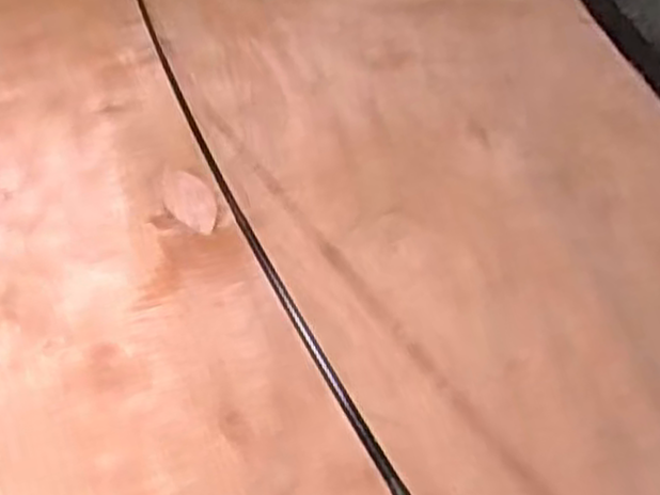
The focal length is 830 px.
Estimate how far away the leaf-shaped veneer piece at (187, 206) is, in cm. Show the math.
Edge pixels: (191, 172), (191, 231)
Real size ≈ 10.3 cm
Size in the image = 231 - 172 = 59 px
Distance from the camera = focal length * real size / size in the image = 830 * 10.3 / 59 = 144.9 cm
